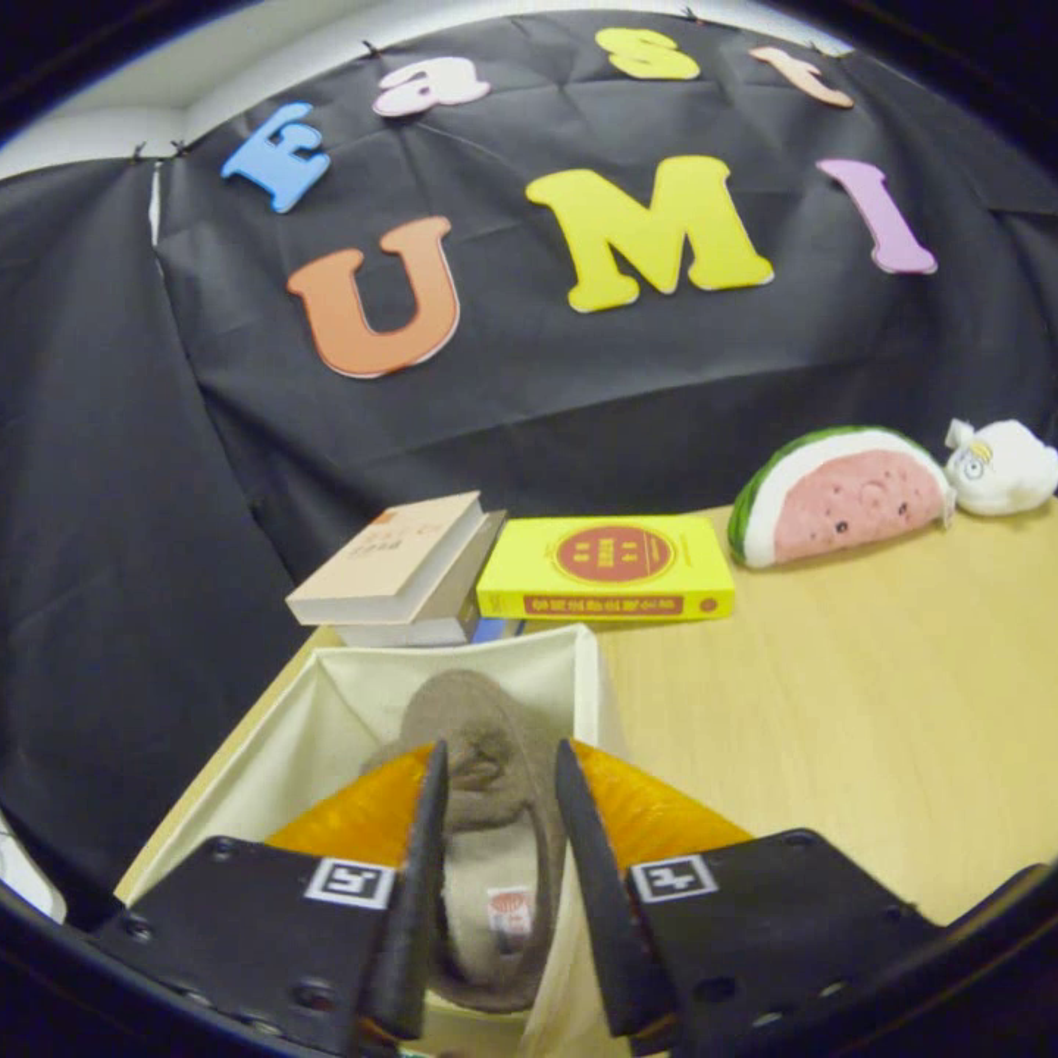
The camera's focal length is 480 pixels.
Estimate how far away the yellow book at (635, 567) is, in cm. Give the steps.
Real size ≈ 27.8 cm
Opposite edges: (483, 570), (727, 566)
Apparent size = √((727 − 483)² + (570 − 566)²) = 244 px
Distance = focal length × real size ÷ apparent size = 480 × 27.8 ÷ 244 = 54.7 cm
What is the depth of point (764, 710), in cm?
32.8
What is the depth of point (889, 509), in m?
0.43
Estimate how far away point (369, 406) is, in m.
0.84
